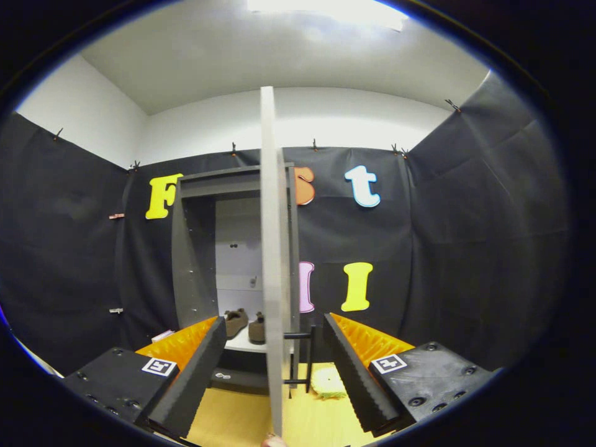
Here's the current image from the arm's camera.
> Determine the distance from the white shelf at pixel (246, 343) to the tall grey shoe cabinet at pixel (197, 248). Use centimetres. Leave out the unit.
39.9
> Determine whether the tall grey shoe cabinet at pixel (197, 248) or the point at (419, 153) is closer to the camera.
tall grey shoe cabinet at pixel (197, 248)
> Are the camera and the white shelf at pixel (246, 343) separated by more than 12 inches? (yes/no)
Yes
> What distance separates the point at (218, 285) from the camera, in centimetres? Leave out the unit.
76.1
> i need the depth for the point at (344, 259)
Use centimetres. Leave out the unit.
97.7
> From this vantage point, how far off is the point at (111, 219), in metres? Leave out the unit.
0.805
